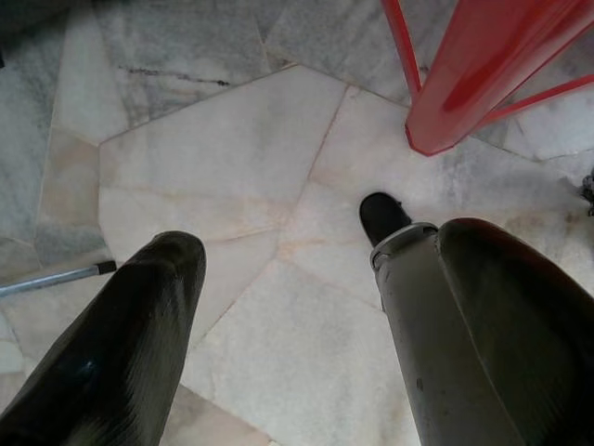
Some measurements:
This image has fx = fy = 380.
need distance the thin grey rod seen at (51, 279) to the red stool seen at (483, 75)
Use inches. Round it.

Approximately 34 in.

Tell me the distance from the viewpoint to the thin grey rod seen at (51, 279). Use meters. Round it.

Estimated at 0.78 m.

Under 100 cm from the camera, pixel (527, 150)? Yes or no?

Yes.

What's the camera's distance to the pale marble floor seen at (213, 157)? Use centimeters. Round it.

Roughly 67 cm from the viewpoint.

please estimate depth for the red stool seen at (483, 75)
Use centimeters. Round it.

Maybe 30 cm.

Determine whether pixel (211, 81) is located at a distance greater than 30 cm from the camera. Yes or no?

Yes.

